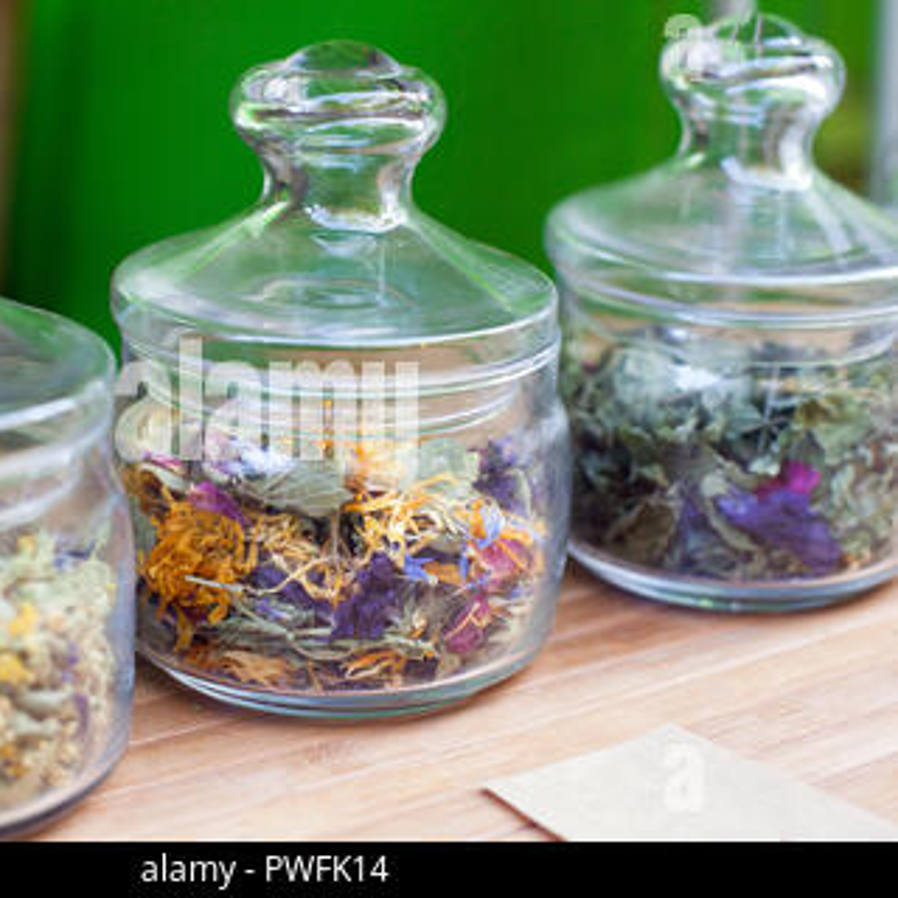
When the herbal tea mixture located at [332, 559] is compared to the purple petal located at [784, 526], the one with the greater longest dimension is the herbal tea mixture.
The maximum extent of the glass jar located at [338, 419] is roughly 144 mm.
The breadth of the purple petal located at [784, 526] is about 17 mm.
The true width of the glass lid located at [335, 228] is 91 mm.
The width across the glass jar located at [338, 419] works out to 96 mm.
